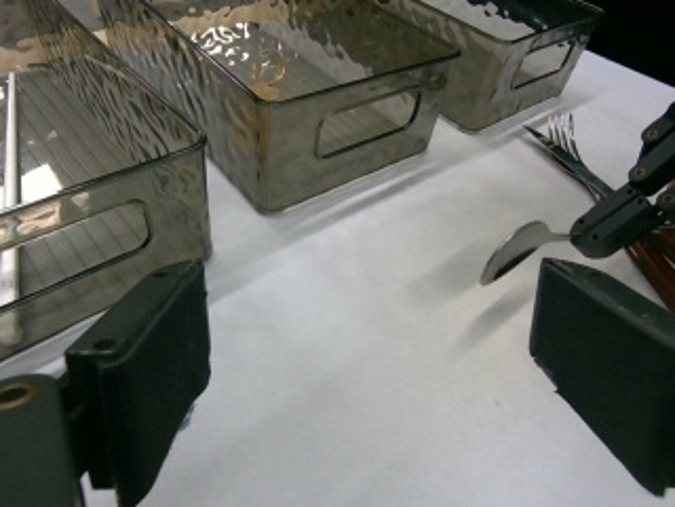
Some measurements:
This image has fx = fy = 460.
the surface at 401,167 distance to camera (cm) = 33
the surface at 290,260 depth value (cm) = 26
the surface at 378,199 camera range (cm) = 31
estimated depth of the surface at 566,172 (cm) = 35
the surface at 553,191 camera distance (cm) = 34
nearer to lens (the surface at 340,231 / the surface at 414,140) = surface at 340,231
